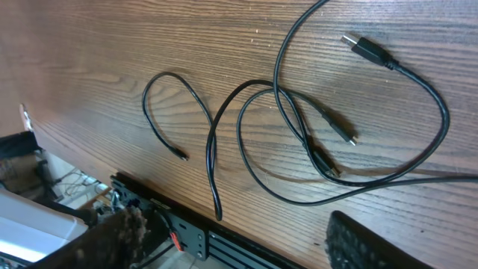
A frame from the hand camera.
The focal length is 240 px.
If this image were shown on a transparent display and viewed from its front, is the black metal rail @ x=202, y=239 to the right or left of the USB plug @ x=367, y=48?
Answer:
left
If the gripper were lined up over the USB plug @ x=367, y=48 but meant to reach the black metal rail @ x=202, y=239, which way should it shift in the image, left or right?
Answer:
left
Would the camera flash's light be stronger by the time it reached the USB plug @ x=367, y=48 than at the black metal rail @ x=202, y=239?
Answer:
yes
